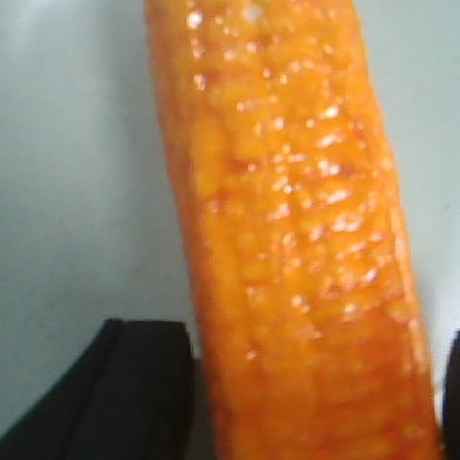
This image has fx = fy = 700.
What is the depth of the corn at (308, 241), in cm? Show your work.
Real span ≈ 3.4 cm
Edges: (190, 261), (405, 225)
Apparent span = √((405 - 190)² + (261 - 225)²) = 218 px
Depth = focal length · real span / apparent span = 700 · 3.4 / 218 = 10.9 cm
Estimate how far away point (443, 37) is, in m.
0.15
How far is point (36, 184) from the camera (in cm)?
13.7
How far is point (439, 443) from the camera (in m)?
0.11
